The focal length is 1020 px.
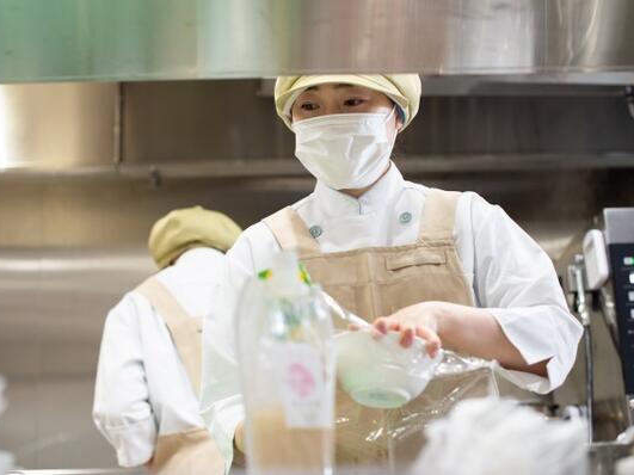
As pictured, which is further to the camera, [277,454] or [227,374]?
[227,374]

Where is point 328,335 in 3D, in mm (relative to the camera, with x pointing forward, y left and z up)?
(1002, -12, -97)

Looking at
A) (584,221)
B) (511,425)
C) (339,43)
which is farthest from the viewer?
(584,221)

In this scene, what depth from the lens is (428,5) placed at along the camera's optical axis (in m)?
1.37

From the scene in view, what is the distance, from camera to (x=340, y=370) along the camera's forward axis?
3.65ft

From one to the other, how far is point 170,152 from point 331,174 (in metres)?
1.84

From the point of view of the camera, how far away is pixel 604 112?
130 inches

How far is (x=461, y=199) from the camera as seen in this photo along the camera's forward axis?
1538 millimetres

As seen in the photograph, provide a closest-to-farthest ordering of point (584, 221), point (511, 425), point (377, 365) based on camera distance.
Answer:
point (511, 425), point (377, 365), point (584, 221)

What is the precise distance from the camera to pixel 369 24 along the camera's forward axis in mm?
1364

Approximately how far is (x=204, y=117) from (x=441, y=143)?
77 cm

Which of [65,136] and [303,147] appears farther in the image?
[65,136]

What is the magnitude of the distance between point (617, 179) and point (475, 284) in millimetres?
1851

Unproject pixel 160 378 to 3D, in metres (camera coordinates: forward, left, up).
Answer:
(2.41, 0.37, -0.33)

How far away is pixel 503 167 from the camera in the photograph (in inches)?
119

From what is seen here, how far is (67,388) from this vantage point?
313 centimetres

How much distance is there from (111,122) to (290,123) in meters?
1.82

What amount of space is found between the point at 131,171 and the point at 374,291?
187 cm

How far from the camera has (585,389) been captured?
2.65m

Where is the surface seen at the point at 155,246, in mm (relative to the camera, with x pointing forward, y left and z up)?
(2667, 422, -23)

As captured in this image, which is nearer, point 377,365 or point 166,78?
point 377,365

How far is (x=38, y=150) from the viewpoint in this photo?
3196 mm

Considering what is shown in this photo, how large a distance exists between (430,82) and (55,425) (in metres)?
1.53
